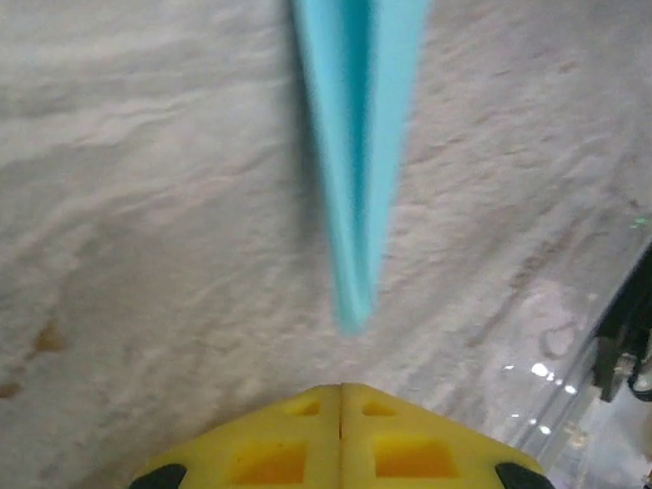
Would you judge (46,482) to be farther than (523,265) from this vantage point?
No

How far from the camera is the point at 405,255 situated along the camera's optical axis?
4.57 inches

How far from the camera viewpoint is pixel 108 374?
0.072m

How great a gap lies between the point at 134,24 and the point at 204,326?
0.150 ft

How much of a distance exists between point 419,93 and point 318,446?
0.071 m

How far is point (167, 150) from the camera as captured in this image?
68 millimetres

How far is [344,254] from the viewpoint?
0.081 meters

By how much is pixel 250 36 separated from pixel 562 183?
138 mm

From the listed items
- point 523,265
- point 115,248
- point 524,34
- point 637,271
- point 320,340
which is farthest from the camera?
point 637,271

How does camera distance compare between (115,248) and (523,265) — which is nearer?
(115,248)

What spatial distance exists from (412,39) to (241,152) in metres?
0.032

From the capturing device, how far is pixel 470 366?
0.161 meters

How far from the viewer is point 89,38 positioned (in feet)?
0.186

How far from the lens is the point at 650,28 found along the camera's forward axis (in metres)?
0.188

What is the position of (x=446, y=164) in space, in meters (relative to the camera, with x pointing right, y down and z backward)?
(0.028, -0.019, -0.116)

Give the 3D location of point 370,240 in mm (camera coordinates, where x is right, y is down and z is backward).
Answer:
(7, -1, -82)

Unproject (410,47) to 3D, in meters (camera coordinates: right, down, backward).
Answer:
(0.013, -0.031, -0.076)

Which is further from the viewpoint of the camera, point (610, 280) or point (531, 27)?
point (610, 280)

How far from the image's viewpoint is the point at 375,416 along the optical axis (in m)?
0.077

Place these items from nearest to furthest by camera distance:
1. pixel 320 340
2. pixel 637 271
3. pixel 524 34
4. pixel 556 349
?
pixel 320 340
pixel 524 34
pixel 556 349
pixel 637 271

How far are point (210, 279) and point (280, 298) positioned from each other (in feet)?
0.054

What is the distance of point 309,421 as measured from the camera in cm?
7.6

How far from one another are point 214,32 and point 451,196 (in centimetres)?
7.4
